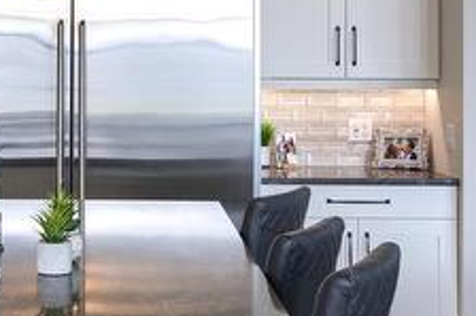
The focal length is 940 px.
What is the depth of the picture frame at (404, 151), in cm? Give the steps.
Endpoints: (373, 151), (429, 151)
Physical size: about 28.3 cm
Size in the image = 429 - 373 = 56 px
Depth = focal length * physical size / size in the image = 940 * 28.3 / 56 = 475.0 cm
